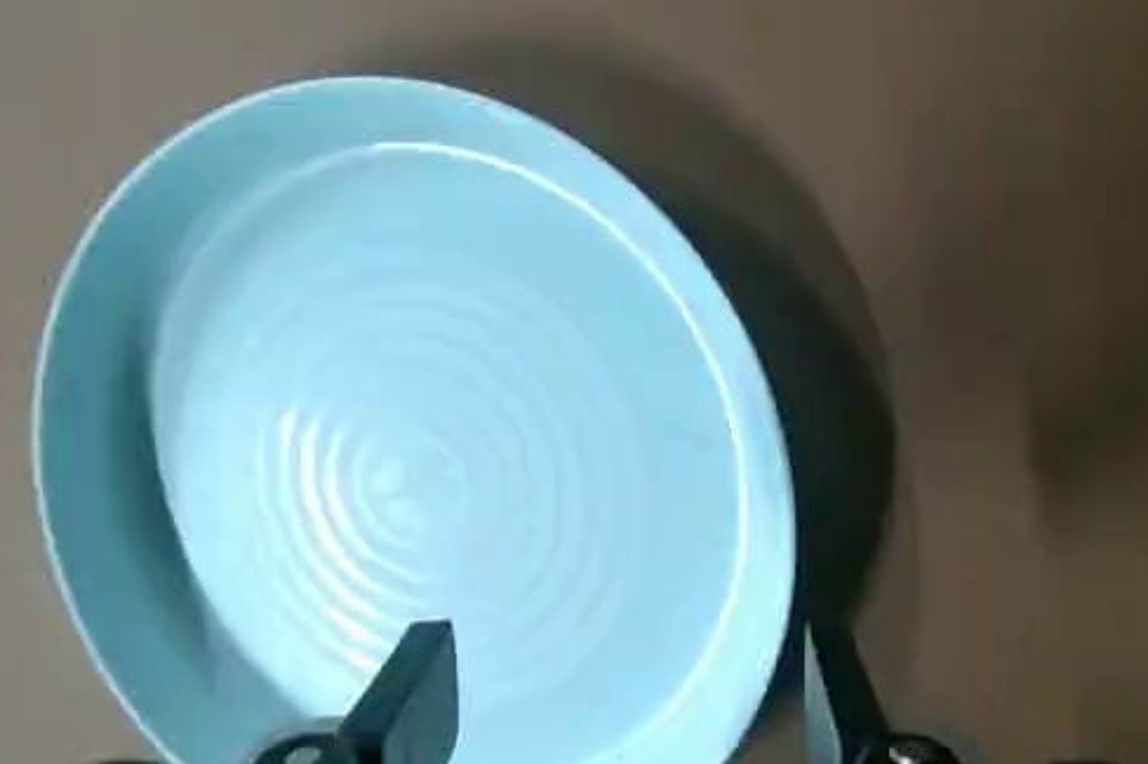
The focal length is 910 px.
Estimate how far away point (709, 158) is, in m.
0.190
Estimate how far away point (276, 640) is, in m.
0.224
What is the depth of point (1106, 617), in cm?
18.5
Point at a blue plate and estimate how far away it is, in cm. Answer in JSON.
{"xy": [386, 363], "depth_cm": 20.5}
